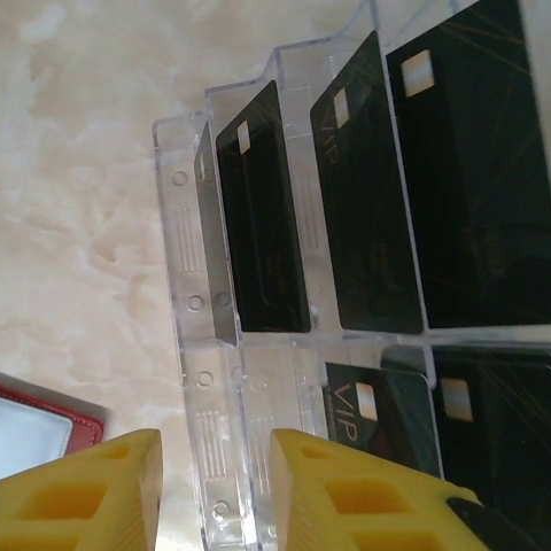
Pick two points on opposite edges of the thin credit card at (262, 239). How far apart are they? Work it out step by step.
Real span: about 8.3 cm
Opposite edges: (244, 109), (275, 330)
Span in pixels = sqrt((275 - 244)^2 + (330 - 109)^2) = 223 px
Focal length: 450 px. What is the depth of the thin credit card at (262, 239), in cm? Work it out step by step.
Depth = focal length * real span / span in pixels = 450 * 8.3 / 223 = 16.7 cm
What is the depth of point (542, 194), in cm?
10.6
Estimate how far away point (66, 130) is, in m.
0.226
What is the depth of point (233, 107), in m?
0.214
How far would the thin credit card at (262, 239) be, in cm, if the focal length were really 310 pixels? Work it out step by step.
Depth = focal length * real span / span in pixels = 310 * 8.3 / 223 = 11.5 cm
